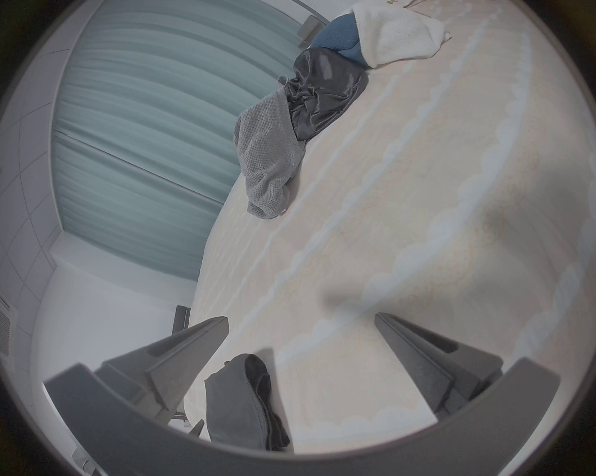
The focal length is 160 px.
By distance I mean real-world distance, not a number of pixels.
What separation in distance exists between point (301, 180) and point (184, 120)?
1.408 m

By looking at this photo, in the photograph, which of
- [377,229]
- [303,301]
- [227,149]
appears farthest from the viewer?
[227,149]

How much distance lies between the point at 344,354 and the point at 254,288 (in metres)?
0.177

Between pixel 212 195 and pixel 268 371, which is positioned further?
pixel 212 195

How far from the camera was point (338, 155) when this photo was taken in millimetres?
180

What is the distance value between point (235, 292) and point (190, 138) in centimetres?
139.8

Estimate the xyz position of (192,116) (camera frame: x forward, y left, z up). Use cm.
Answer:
(92.2, 81.6, 94.8)

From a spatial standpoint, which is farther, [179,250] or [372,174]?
[179,250]

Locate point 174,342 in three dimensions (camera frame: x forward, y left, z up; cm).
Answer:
(5.0, 5.2, -4.4)

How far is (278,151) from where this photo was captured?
24.1 cm

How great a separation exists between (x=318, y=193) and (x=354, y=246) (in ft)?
0.298

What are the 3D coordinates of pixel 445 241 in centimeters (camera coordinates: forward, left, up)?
(7.1, -8.3, -0.1)

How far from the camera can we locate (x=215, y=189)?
4.539 ft

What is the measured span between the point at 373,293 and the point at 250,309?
0.638ft

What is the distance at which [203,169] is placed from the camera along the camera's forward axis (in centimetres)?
123.1

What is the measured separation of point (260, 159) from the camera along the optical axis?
0.229 m

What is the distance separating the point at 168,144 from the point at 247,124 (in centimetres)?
140.0

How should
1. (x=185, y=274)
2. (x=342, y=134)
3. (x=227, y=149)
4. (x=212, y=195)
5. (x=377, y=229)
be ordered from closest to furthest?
(x=377, y=229)
(x=342, y=134)
(x=227, y=149)
(x=212, y=195)
(x=185, y=274)

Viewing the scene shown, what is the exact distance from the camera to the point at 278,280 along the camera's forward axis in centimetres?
19.3

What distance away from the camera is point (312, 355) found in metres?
0.115

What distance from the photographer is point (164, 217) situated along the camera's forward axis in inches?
55.96

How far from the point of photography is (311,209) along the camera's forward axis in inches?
7.36

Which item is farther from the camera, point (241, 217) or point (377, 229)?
point (241, 217)
